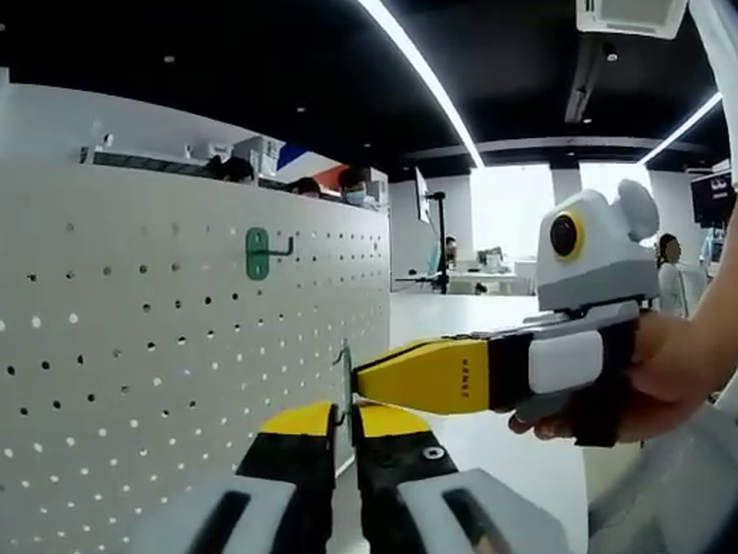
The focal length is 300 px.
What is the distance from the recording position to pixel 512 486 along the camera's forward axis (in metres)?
0.304

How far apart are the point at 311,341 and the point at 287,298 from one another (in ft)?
0.200

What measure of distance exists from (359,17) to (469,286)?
3163mm

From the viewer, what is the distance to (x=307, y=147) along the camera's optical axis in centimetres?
398.5

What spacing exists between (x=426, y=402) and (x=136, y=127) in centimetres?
297.0

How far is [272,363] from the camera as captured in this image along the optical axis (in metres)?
0.258

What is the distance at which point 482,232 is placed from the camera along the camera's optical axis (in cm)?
519.0

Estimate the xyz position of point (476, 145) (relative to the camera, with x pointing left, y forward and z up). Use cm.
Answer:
(-184.1, 446.8, 214.2)

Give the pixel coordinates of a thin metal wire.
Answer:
(346, 379)

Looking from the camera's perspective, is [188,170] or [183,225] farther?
[188,170]

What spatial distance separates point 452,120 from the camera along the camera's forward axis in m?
3.134

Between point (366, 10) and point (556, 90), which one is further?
point (556, 90)

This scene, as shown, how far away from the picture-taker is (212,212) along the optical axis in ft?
0.645

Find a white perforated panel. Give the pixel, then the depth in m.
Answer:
(136,341), 0.145 m

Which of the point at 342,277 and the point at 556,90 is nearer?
the point at 342,277

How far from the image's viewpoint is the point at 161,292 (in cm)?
16.3

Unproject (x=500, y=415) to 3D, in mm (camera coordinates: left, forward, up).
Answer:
(-259, 500, -267)

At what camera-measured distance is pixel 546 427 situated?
12.6 centimetres

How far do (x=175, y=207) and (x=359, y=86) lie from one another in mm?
3225
